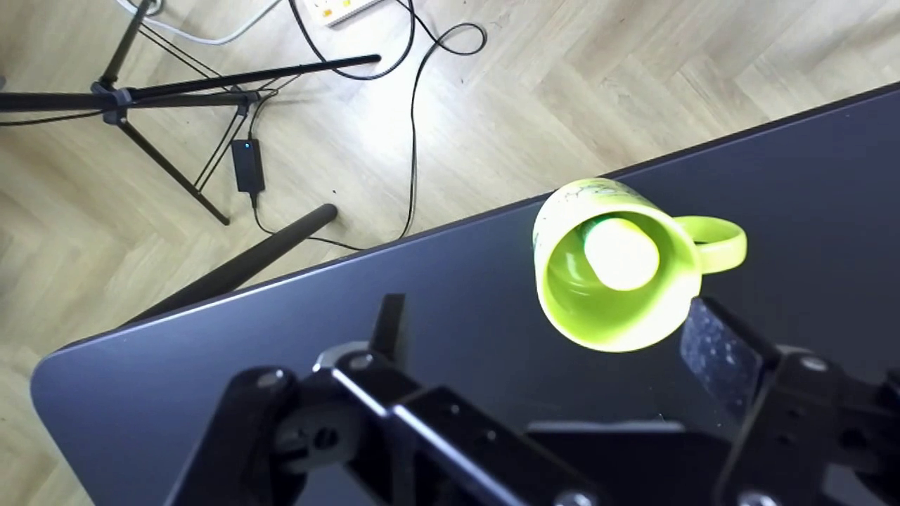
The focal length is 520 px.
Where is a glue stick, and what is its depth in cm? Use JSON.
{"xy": [622, 256], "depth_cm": 24.8}
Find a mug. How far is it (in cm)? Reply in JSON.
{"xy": [598, 317], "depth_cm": 31.2}
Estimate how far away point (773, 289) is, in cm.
37.1
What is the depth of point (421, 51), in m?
1.064
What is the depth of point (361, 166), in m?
1.152
